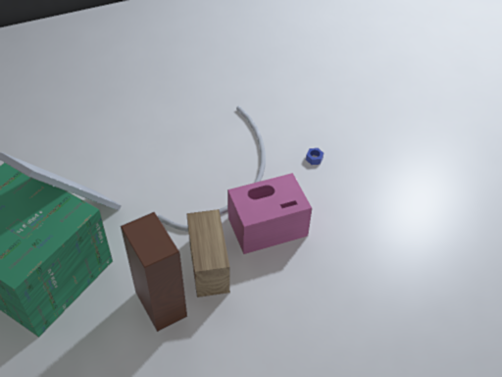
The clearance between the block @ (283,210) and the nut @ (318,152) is 6.4 centimetres.
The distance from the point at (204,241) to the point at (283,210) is 9.0 centimetres.
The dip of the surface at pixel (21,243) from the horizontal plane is 0°.
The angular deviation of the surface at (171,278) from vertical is 0°.
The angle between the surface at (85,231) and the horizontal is 89°.
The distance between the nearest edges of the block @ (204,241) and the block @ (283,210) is 1.6 centimetres.
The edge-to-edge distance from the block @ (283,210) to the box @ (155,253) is 8.6 centimetres.
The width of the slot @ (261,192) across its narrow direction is 1.6 centimetres.
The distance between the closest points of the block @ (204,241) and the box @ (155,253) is 1.8 centimetres.
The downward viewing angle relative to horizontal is 49°.
